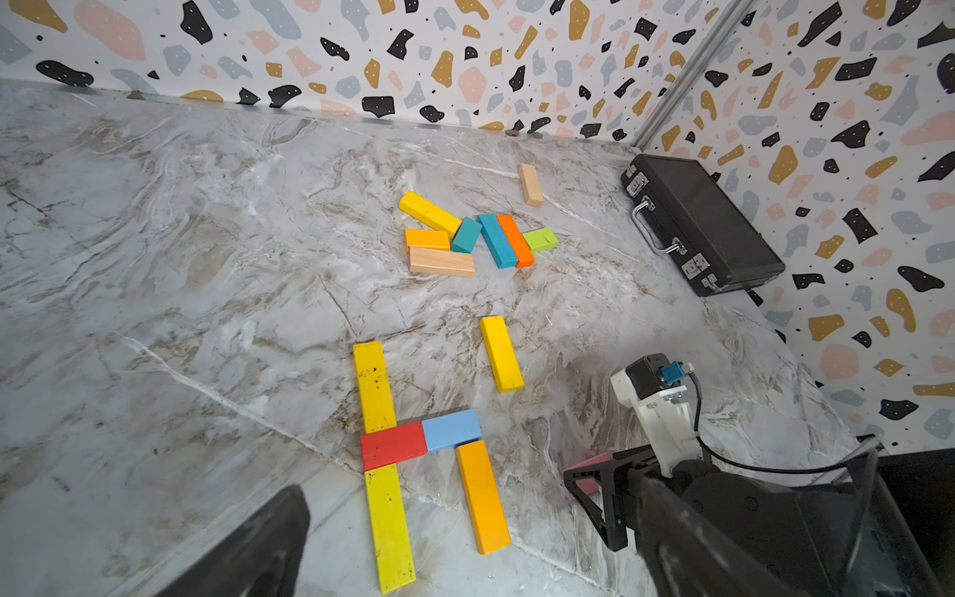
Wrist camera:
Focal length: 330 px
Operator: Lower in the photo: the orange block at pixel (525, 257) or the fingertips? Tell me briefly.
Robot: In the photo, the fingertips appear lower than the orange block at pixel (525, 257).
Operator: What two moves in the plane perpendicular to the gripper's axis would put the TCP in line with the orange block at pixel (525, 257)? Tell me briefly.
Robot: You'd move 8.1 cm to the right and 7.3 cm down.
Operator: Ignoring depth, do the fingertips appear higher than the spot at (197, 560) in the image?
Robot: Yes.
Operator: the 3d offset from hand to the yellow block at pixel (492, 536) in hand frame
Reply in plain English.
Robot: 2.0 cm to the right, 22.5 cm down and 12.5 cm forward, gripper frame.
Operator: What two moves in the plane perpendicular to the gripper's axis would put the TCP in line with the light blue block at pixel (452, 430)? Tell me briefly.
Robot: You'd move 1.9 cm to the left and 17.0 cm down.
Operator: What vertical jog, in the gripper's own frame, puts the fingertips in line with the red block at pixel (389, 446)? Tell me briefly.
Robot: Go 16.4 cm down.
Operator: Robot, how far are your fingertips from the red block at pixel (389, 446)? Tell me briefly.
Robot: Roughly 24.7 cm.
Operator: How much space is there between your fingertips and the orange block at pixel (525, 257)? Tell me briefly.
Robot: The gap is 43.4 cm.
